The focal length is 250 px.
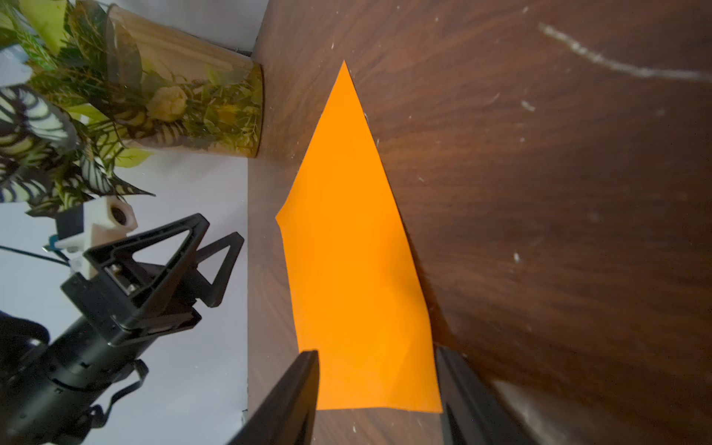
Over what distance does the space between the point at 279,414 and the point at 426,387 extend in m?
0.07

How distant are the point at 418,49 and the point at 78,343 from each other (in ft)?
1.03

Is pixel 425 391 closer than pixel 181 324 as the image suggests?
Yes

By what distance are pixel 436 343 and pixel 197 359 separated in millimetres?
615

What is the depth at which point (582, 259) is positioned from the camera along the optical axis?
2.53 inches

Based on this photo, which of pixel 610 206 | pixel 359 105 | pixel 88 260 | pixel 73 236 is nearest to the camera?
pixel 610 206

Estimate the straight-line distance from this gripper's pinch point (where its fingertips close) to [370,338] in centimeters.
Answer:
4.7

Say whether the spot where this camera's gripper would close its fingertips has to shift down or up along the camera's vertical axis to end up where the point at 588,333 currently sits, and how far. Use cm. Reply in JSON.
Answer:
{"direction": "up", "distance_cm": 2.4}

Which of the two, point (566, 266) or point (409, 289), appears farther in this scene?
point (409, 289)

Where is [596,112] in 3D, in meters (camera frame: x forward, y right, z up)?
(0.062, 0.057, 0.026)

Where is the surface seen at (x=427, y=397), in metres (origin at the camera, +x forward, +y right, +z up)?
(0.106, 0.026, -0.069)

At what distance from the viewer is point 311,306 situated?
0.698 feet

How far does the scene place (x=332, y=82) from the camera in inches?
7.25

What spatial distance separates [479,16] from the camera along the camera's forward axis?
8.8 cm

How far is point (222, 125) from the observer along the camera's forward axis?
1.226ft

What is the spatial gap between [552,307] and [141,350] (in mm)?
316

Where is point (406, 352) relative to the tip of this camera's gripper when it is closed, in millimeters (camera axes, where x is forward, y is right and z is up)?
(21, 18, -5)

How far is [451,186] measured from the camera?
97mm

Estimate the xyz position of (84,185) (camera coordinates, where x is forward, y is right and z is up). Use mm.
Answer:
(293, -333, 41)

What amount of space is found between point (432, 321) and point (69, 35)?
436mm

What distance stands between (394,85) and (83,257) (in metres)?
0.26

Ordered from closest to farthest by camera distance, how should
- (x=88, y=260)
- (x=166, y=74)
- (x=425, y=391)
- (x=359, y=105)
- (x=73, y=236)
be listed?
(x=425, y=391)
(x=359, y=105)
(x=88, y=260)
(x=73, y=236)
(x=166, y=74)

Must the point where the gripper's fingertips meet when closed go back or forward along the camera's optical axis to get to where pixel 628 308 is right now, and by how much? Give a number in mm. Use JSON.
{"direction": "back", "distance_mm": 38}

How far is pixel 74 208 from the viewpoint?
0.762 feet

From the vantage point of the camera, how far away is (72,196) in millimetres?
285

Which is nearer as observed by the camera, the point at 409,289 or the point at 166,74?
the point at 409,289

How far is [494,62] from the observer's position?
0.08m
